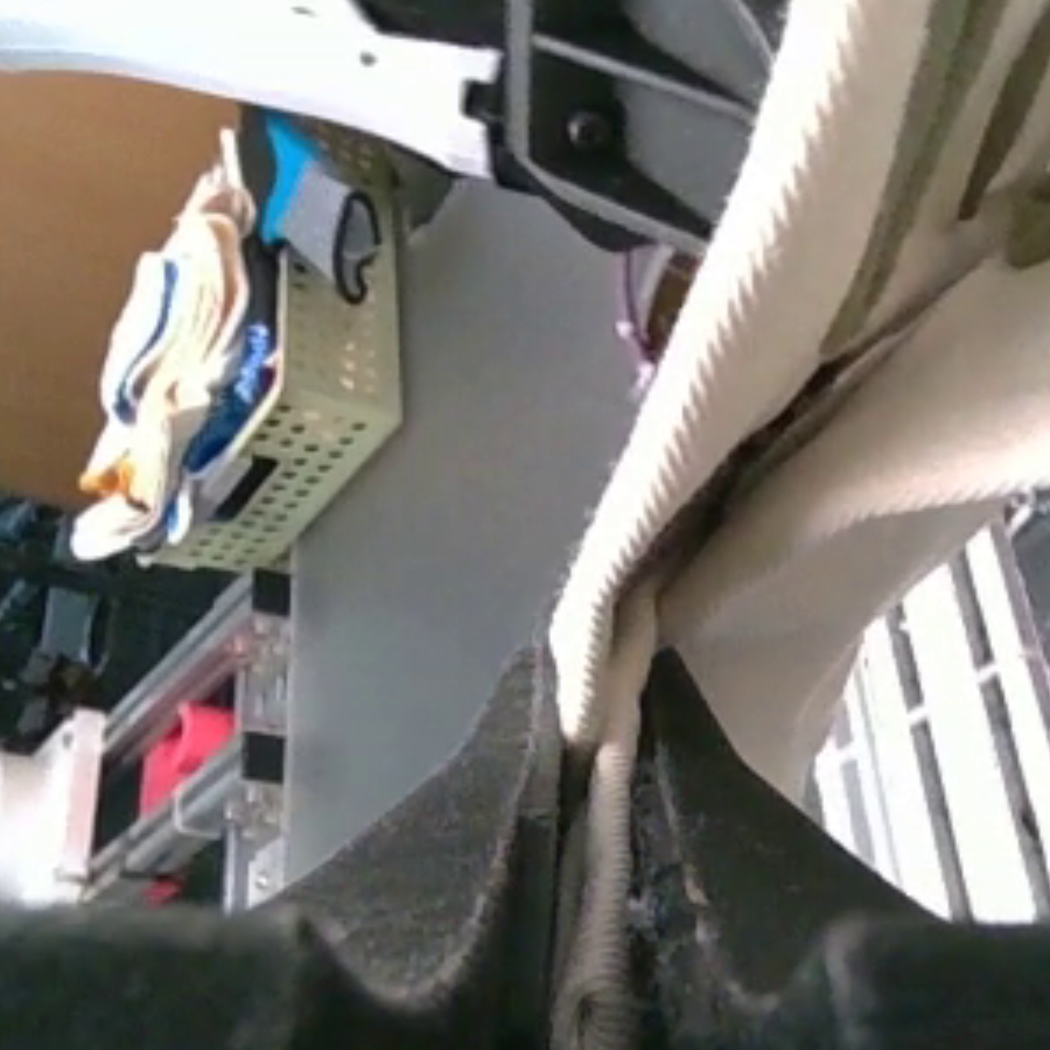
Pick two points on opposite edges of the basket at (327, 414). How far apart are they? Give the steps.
Actual size ≈ 24.9 cm
Opposite edges: (241, 572), (394, 219)
Size in pixels = √((394 − 241)² + (572 − 219)²) = 385 px
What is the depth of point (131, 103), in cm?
106.5
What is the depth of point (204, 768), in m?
0.840
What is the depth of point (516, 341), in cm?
73.2
